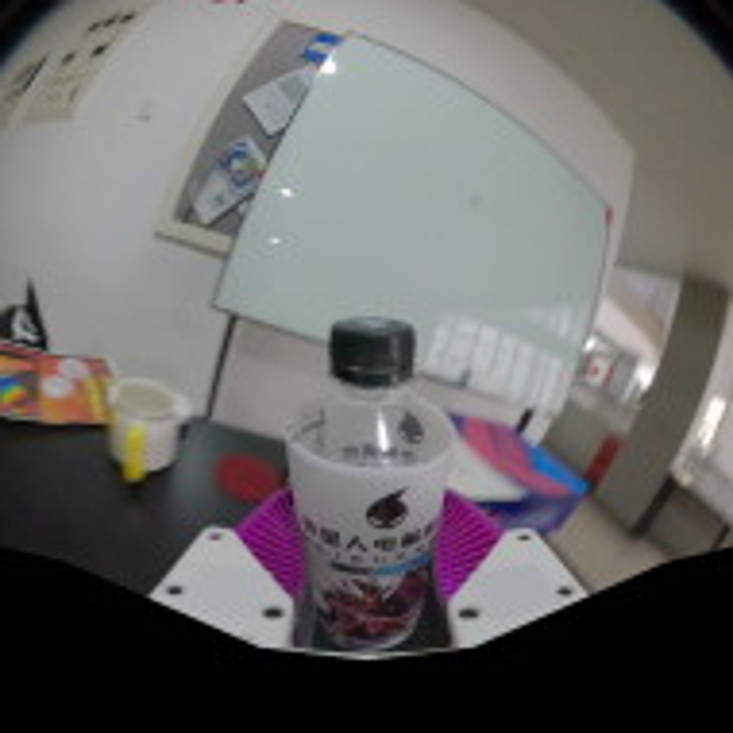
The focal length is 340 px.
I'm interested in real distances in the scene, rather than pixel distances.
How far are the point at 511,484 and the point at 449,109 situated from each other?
3.179 feet

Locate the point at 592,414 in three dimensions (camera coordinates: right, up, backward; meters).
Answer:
(2.872, -0.642, -3.568)

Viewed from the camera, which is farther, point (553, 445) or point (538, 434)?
point (553, 445)

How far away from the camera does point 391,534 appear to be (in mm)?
97

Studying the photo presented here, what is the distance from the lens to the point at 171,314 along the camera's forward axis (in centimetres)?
107.1

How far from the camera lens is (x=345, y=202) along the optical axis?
730mm

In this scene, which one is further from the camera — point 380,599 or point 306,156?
point 306,156

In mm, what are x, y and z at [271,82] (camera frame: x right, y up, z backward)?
(-344, 1016, -846)

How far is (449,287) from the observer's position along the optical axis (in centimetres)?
86.0

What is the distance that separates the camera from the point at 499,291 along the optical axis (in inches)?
35.92

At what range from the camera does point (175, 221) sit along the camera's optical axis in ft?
3.118

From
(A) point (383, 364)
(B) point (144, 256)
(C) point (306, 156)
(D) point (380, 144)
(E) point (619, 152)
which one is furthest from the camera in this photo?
(E) point (619, 152)

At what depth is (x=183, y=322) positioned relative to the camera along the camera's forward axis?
109.3cm

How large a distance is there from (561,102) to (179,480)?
2.203 m

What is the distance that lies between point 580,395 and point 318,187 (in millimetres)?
4357

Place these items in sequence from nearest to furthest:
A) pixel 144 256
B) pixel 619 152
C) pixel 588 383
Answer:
pixel 144 256 → pixel 619 152 → pixel 588 383

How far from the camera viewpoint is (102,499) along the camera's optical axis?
0.246 metres

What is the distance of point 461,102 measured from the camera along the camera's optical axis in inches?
29.53

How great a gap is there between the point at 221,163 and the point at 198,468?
1.025 m

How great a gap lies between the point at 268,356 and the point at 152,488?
0.956 meters

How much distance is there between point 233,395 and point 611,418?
4.098 m

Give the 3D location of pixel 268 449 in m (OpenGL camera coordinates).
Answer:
(-0.151, -0.129, -0.496)

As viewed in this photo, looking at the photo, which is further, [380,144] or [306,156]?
[380,144]
